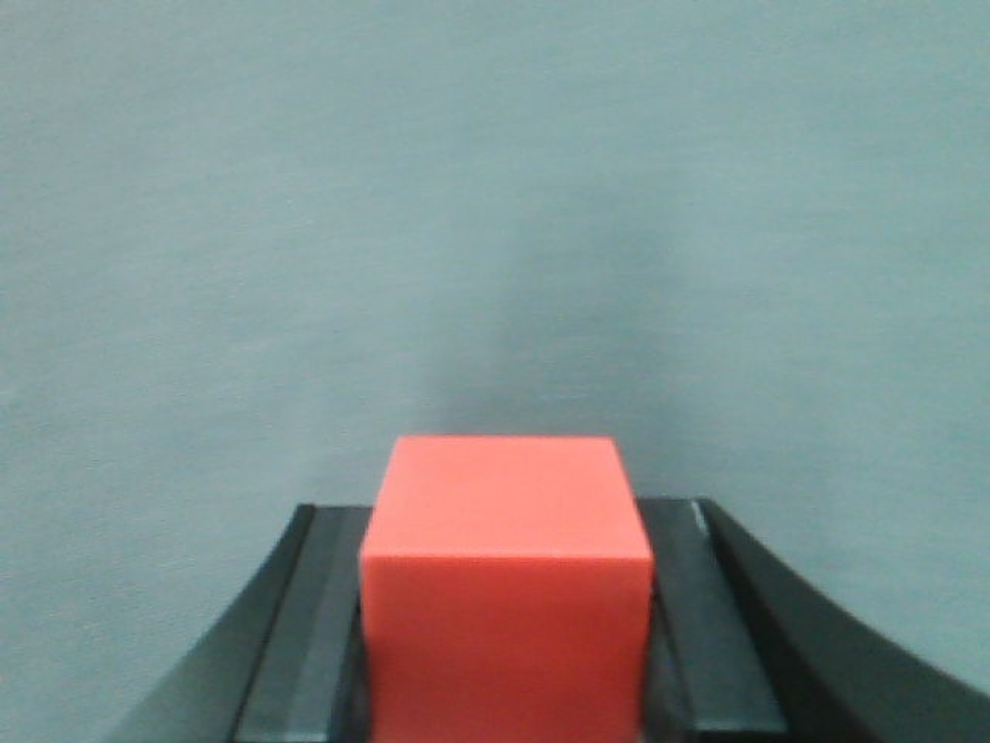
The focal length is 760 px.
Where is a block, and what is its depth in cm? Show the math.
Location: (506, 561)
Edges: (361, 589), (650, 589)
Size in the image = 650 − 361 = 289 px
True size ≈ 3.4 cm
Depth = focal length × true size ÷ size in the image = 760 × 3.4 ÷ 289 = 8.9 cm
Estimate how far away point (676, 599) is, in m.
0.090
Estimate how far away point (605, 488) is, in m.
0.102
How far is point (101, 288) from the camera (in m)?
0.296
